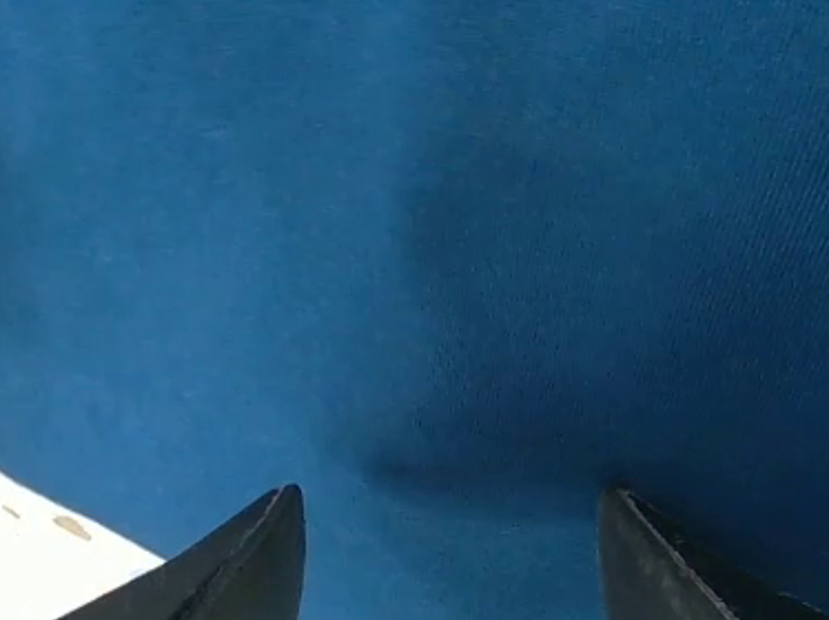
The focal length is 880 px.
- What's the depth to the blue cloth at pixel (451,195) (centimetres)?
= 12.3
